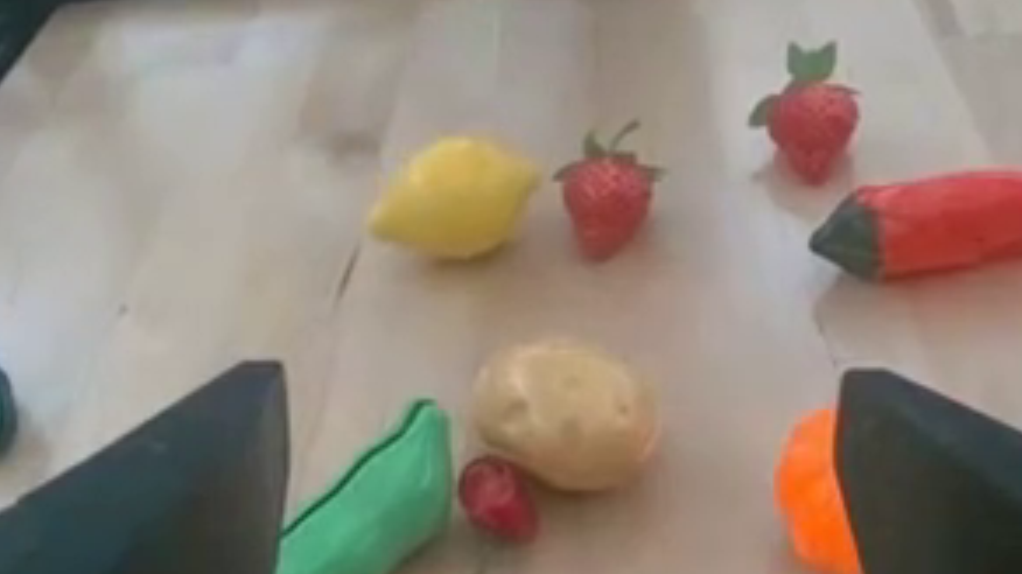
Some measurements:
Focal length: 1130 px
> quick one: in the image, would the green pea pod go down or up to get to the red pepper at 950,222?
up
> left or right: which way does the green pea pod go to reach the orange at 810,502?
right
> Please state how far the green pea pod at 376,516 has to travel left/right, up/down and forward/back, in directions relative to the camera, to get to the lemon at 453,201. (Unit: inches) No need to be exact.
right 1in, then up 3in, then forward 4in
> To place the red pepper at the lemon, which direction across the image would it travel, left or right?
left
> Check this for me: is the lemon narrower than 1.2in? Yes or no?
no
